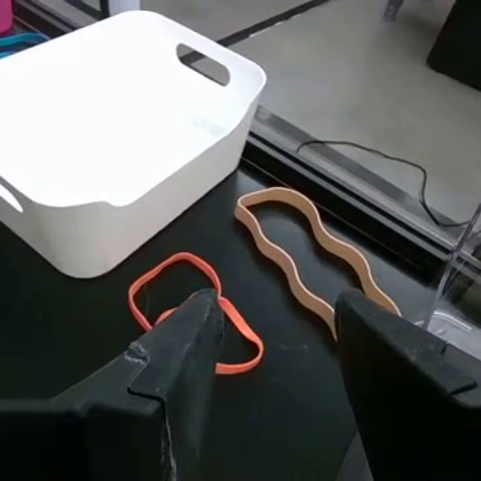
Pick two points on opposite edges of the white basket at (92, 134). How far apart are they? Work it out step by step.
True size ≈ 15.1 cm
Edges: (47, 42), (182, 211)
Size in pixels = √((182 − 47)² + (211 − 42)²) = 216 px
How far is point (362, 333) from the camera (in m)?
0.087
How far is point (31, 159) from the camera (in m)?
0.322
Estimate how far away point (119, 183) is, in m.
0.331
